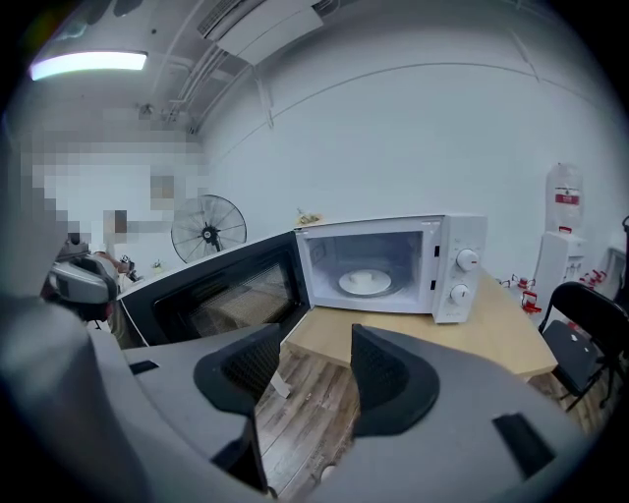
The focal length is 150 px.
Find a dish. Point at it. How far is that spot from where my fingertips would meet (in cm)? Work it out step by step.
Where the fingertips would meet: pixel (306, 321), depth ≈ 10.7 cm
Dish: pixel (367, 281), depth ≈ 41.8 cm
Forward = object depth - fingertip depth = 41.8 - 10.7 = 31.1 cm
Right of the fingertips ≈ 15.7 cm
Down from the fingertips ≈ 3.5 cm
Straight-line distance = sqrt(forward^2 + right^2 + down^2) = sqrt(31.1^2 + 15.7^2 + 3.5^2) = 35.0 cm
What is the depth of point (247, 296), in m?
0.269
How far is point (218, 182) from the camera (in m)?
1.889
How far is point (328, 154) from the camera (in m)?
1.061
